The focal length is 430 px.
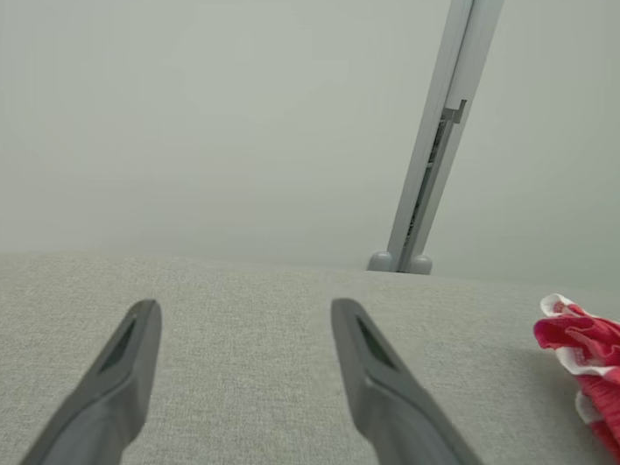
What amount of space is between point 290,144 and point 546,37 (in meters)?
0.410

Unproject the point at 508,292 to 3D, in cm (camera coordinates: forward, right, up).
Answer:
(44.2, 19.3, -6.0)

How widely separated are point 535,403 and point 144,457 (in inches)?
9.52

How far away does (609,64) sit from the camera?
2.399 feet

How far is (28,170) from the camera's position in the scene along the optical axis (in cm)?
69.8

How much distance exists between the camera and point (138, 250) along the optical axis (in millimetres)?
772

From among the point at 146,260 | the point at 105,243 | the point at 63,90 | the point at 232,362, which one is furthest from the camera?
the point at 105,243

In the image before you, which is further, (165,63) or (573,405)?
(165,63)

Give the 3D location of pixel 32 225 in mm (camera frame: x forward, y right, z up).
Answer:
(735, -509, 16)

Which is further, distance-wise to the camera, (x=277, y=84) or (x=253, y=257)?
(x=253, y=257)

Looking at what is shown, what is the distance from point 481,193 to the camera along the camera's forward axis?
786mm

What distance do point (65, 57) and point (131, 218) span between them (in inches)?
10.71

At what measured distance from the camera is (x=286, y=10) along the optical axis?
2.163ft

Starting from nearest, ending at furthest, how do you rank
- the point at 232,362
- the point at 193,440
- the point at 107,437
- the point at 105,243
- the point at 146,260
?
the point at 107,437, the point at 193,440, the point at 232,362, the point at 146,260, the point at 105,243

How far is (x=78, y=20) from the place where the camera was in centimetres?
62.5

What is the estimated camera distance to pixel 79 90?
66.2 cm

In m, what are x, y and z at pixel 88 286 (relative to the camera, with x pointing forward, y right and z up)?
(0.347, -0.191, -0.046)

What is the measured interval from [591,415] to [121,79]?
706mm

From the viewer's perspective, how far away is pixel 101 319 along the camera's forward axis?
0.302m

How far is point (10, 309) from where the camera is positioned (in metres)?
0.302

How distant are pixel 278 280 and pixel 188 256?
1.421ft

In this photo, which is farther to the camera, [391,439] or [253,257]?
[253,257]

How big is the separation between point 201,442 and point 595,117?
2.639 ft
